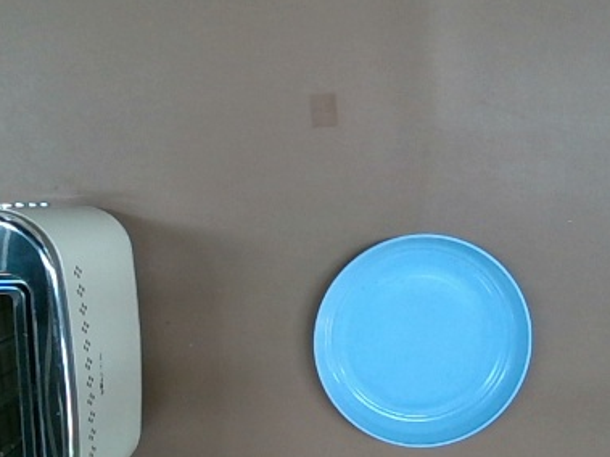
Which way should the camera pan to push the toaster further from the centre of the view, left or right?
Answer: Right.
To move the toaster closer to the middle of the picture, which way would it have to go, left or right?
Answer: Right.
